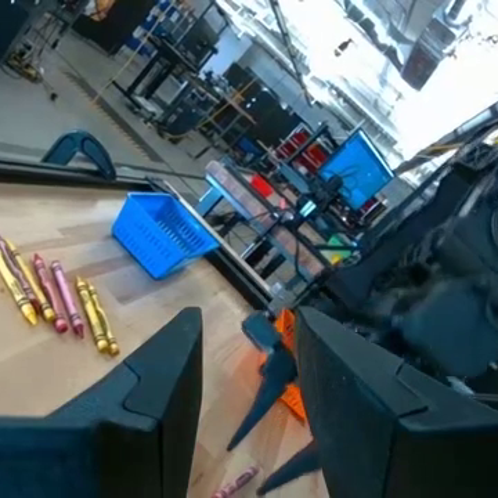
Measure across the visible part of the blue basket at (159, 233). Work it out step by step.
Physical span ≈ 10.8 cm
Edges: (126, 200), (189, 263)
Span in the image = √((189 - 126)² + (263 - 200)²) = 89 px
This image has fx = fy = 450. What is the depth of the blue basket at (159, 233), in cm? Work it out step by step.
Distance from the camera = focal length × physical span / span in the image = 450 × 10.8 / 89 = 54.6 cm
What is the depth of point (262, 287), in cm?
82.5
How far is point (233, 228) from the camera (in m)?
2.169
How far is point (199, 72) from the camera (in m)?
4.461
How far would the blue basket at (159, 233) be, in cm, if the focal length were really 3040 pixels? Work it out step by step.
Distance from the camera = focal length × physical span / span in the image = 3040 × 10.8 / 89 = 368.9 cm
